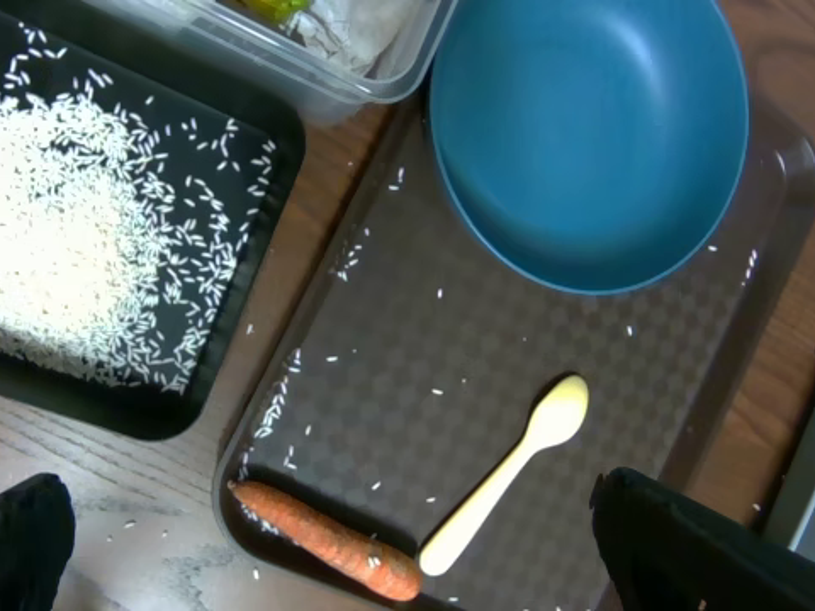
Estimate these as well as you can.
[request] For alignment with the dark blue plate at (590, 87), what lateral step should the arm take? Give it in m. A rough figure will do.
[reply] right: 0.17 meters
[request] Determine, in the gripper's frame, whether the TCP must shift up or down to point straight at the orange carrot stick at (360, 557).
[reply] down
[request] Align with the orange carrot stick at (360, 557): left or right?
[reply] right
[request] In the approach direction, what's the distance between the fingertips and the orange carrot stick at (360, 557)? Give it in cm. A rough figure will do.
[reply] roughly 15 centimeters
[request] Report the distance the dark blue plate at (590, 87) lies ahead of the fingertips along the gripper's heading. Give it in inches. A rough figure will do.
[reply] roughly 12 inches
